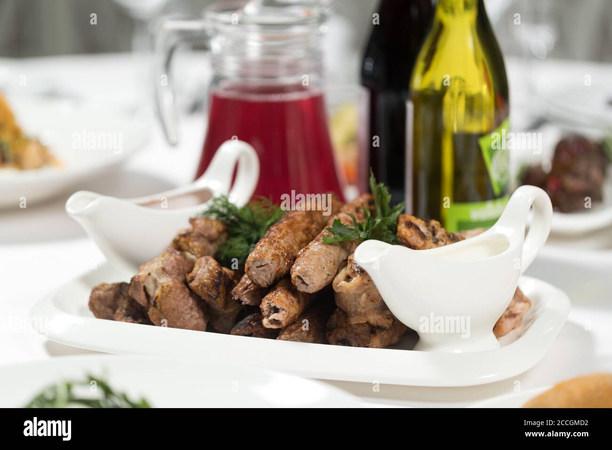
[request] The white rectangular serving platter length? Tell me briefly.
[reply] around 12.7 in
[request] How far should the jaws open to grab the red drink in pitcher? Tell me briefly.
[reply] Around 4.2 in across.
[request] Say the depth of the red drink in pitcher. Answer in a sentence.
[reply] Its depth is about 40.2 in.
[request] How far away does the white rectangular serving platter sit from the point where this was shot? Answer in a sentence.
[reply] That's 27.6 in.
